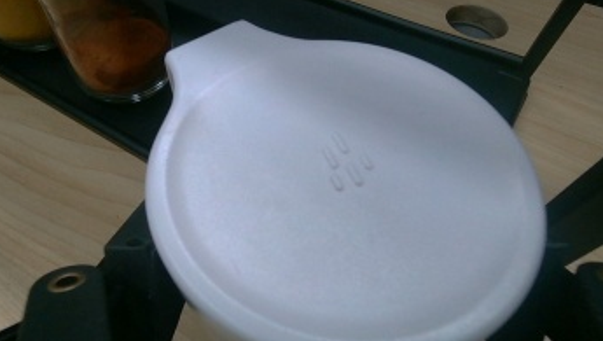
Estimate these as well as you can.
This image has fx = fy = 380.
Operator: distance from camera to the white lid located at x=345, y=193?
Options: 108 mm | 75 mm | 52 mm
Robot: 52 mm
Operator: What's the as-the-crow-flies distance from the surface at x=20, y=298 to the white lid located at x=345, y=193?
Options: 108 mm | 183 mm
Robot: 183 mm
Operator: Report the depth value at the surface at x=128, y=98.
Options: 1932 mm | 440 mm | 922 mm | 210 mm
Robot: 210 mm
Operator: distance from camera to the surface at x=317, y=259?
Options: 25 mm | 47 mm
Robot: 47 mm
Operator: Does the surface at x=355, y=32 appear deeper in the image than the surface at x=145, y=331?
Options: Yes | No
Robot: Yes
